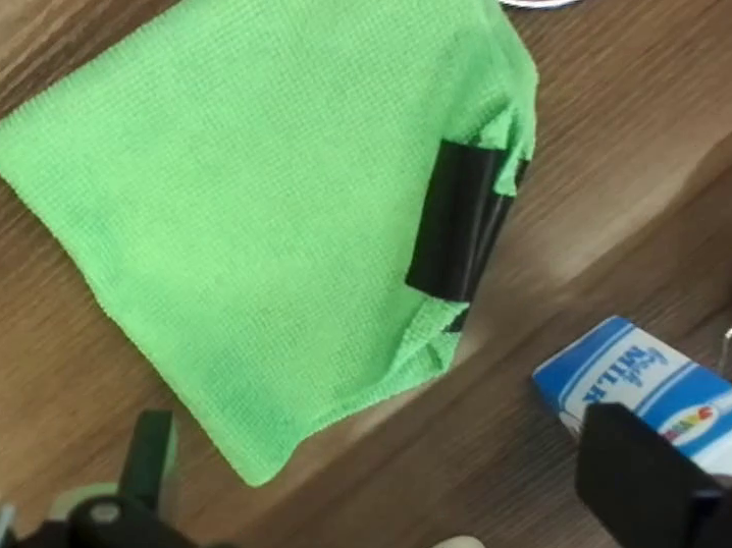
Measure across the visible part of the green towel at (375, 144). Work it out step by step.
Actual size: about 15.8 cm
Edge pixels: (111, 318), (523, 48)
Apparent size = sqrt((523 - 111)^2 + (318 - 48)^2) = 493 px
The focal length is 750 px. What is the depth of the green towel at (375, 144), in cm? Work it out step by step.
Depth = focal length * actual size / apparent size = 750 * 15.8 / 493 = 24.0 cm
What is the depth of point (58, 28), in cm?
22.5
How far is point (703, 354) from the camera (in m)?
0.297
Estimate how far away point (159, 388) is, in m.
0.277
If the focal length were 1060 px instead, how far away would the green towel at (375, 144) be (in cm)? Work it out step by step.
Depth = focal length * actual size / apparent size = 1060 * 15.8 / 493 = 34.0 cm
